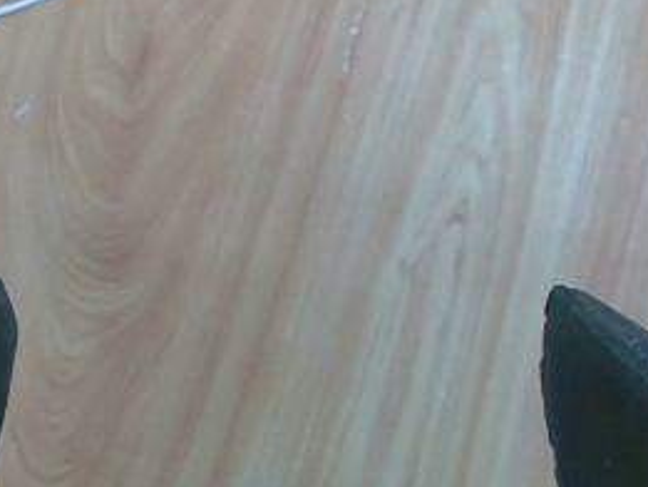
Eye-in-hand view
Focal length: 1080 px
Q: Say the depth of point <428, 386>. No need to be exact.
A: About 10 in.
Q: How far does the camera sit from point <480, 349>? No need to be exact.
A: Roughly 10 in.
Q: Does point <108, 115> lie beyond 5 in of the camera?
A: yes
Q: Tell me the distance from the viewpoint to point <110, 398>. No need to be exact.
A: Roughly 11 in.
